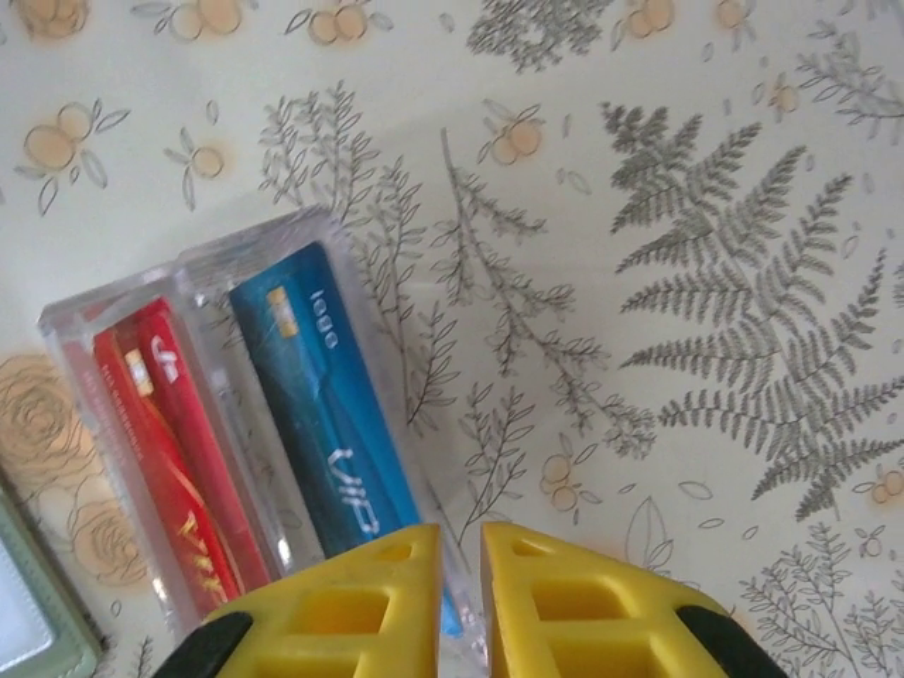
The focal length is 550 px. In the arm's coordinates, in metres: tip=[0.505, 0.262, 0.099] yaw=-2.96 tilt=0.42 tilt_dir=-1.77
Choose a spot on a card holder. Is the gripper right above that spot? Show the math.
Card holder: at (45, 636)
Where the gripper would land: (417, 441)
Error right in the picture ≈ -0.107 m
Error up in the picture ≈ -0.050 m
Picture right, in the arm's axes = (cos(yaw), sin(yaw)) = (cos(-2.96), sin(-2.96)) = (-0.984, -0.181)
Picture up, in the arm's axes = (-sin(yaw), cos(yaw)) = (0.181, -0.984)
Move = error right · picture right + error up · picture up = -0.107 · (-0.984, -0.181) + (-0.050) · (0.181, -0.984) = (0.096, 0.069) m
Goal = tip + move = (0.505, 0.262) + (0.096, 0.069) = (0.601, 0.331) m
Length of the move = √(0.096² + 0.069²) = 0.118 m
Lined up (within 0.02 m)? 0.118 ≥ 0.02, so no
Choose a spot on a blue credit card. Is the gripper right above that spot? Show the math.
Blue credit card: at (290, 310)
Where the gripper would land: (417, 441)
Error right in the picture ≈ -0.031 m
Error up in the picture ≈ 0.040 m
Picture right, in the arm's axes = (cos(yaw), sin(yaw)) = (cos(-2.96), sin(-2.96)) = (-0.984, -0.181)
Picture up, in the arm's axes = (-sin(yaw), cos(yaw)) = (0.181, -0.984)
Move = error right · picture right + error up · picture up = -0.031 · (-0.984, -0.181) + 0.040 · (0.181, -0.984) = (0.038, -0.034) m
Goal = tip + move = (0.505, 0.262) + (0.038, -0.034) = (0.543, 0.228) m
Length of the move = √(0.038² + (-0.034)²) = 0.051 m
Lined up (within 0.02 m)? 0.051 ≥ 0.02, so no
